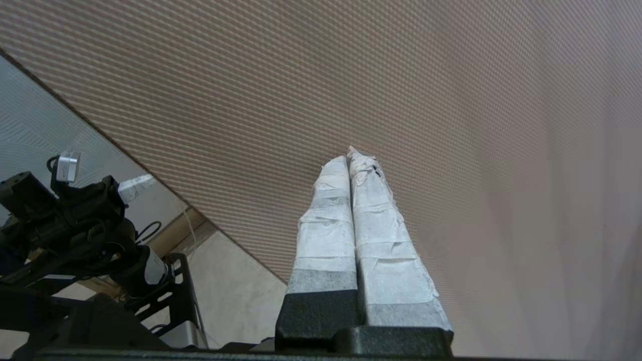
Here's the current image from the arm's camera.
Input: Tell me the distance between the camera and the spot at (x=23, y=197). (Unit: m) Tell me briefly.
Output: Maybe 0.452 m.
Input: For my depth test, please say which of the spot at (x=89, y=237) and the spot at (x=303, y=103) is the farther object. Tell me briefly.
Output: I'd go with the spot at (x=89, y=237).
Input: Compare the depth of the spot at (x=248, y=122) and the spot at (x=52, y=220). Which is farther? Tell me briefly.
Output: My answer is the spot at (x=52, y=220).
Input: I'm trying to tell which is farther from the camera, the spot at (x=75, y=225) or the spot at (x=264, y=299). Tell me briefly.
Output: The farther one is the spot at (x=264, y=299).
